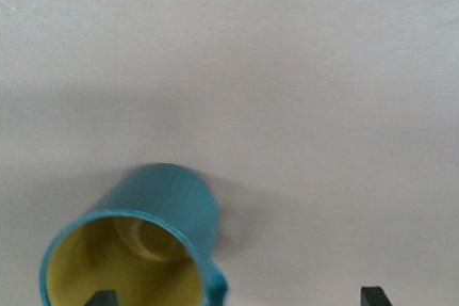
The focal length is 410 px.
- What lateral offset do the fingertips have to make up to be aligned with the cup at [143, 244] in centimeters?
- 7.5 cm left
- Project the fingertip-to-cup at [143, 244] vector onto the approach axis: how long is it in centimeters?
- 12.1 cm
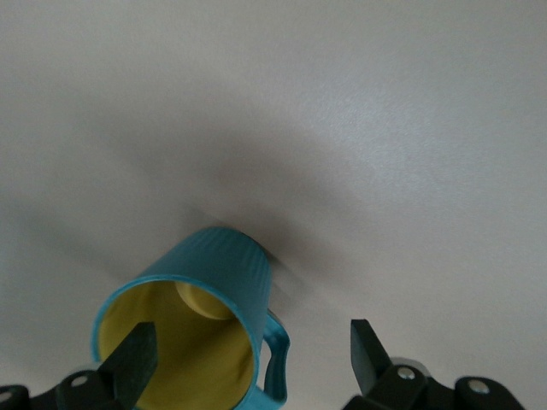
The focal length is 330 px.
- What lateral offset do the fingertips have to make up to be aligned with the cup at [217, 348] in centimeters?
- 2.6 cm left
- Project the fingertip-to-cup at [217, 348] vector onto the approach axis: how long is it in centimeters?
- 4.6 cm
